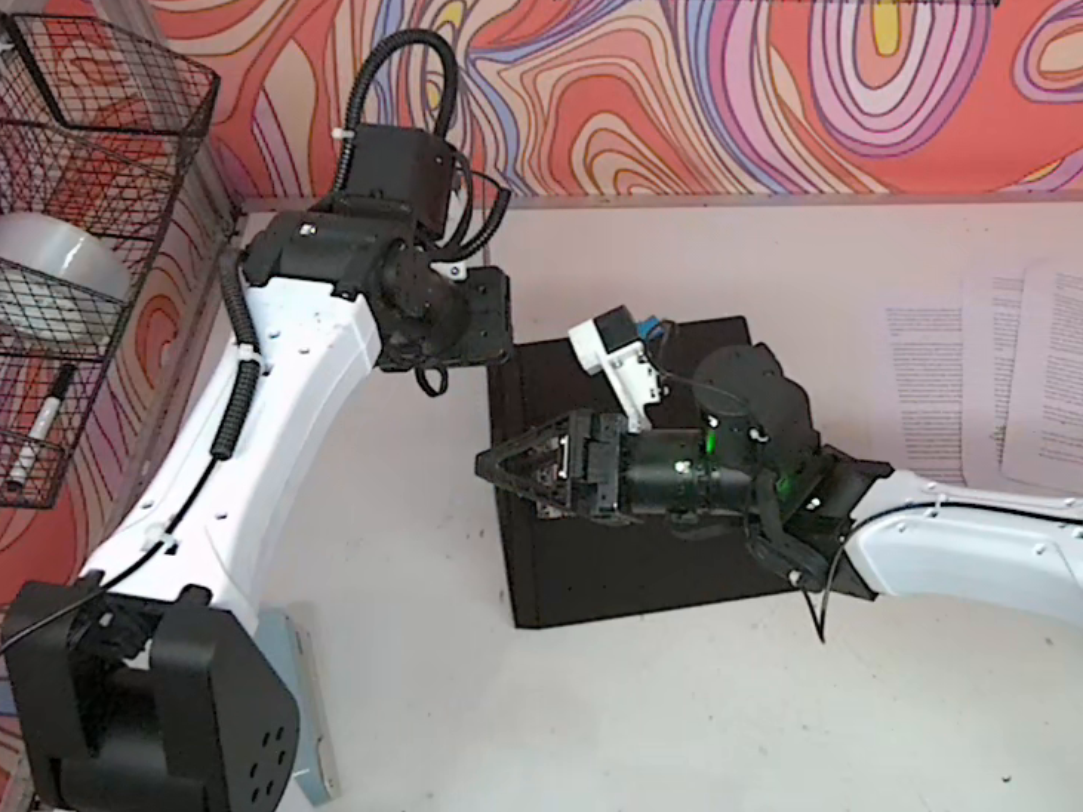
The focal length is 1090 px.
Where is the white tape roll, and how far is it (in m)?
(74, 251), 0.757 m
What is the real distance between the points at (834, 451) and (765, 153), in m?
0.58
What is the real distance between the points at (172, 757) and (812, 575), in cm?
36.5
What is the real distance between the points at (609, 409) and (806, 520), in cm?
15.5
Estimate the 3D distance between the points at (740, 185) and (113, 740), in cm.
92.9
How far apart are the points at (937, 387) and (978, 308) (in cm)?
11.6
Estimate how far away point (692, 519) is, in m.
0.73
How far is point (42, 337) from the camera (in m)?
0.76
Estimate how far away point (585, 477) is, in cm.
70.3
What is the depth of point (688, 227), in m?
1.27
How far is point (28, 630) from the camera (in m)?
0.43
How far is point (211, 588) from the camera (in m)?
0.45
